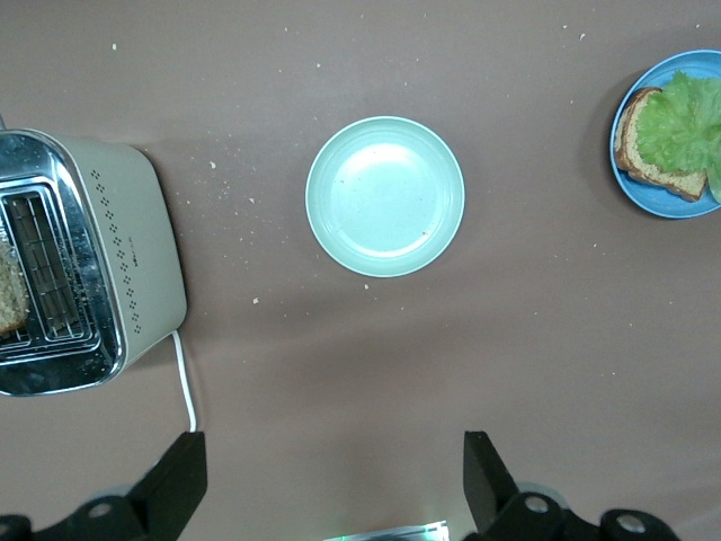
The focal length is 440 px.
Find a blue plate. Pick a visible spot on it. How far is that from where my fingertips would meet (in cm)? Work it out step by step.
Where the fingertips would meet: pixel (336, 440), depth ≈ 16.4 cm
Blue plate: pixel (384, 191), depth ≈ 55.9 cm
Forward = object depth − fingertip depth = 55.9 − 16.4 = 39.5 cm
Right of the fingertips ≈ 3.7 cm
Down from the fingertips ≈ -17.0 cm
Straight-line distance = √(forward² + right² + down²) = √(39.5² + 3.7² + (-17.0)²) = 43.2 cm
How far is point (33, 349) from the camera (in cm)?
41.0
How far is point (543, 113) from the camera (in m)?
0.547
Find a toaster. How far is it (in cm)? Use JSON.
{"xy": [86, 231], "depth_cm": 39.2}
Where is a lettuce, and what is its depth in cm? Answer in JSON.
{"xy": [679, 121], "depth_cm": 51.4}
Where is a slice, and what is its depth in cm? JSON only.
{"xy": [687, 185], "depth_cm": 53.7}
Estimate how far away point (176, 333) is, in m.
0.592
